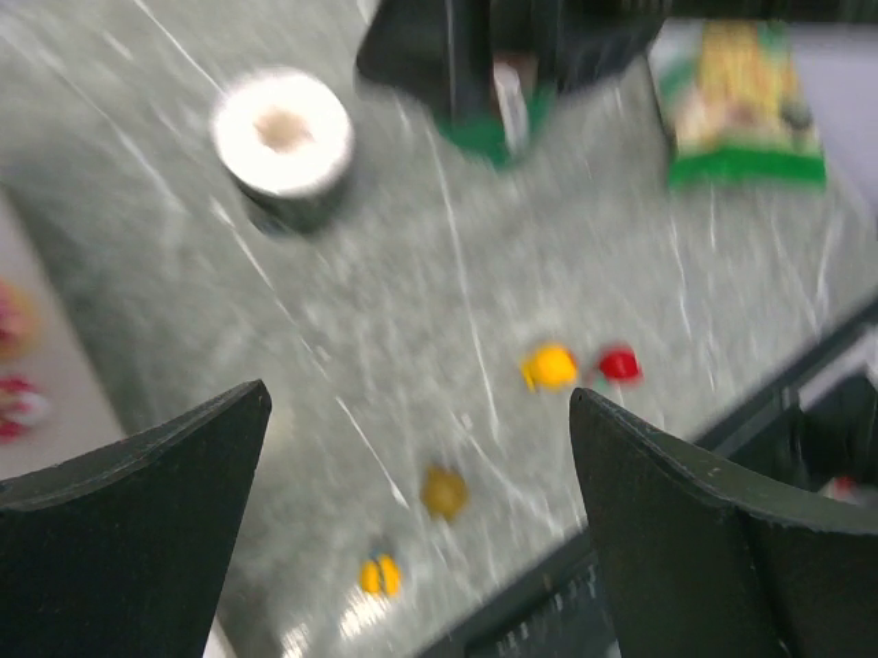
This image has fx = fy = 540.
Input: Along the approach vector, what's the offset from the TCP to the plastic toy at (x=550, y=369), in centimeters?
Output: 18.5cm
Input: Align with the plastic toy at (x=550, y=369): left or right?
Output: right
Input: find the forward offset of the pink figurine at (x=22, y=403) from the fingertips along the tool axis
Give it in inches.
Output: 4.1in
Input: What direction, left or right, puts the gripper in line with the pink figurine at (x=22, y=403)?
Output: left
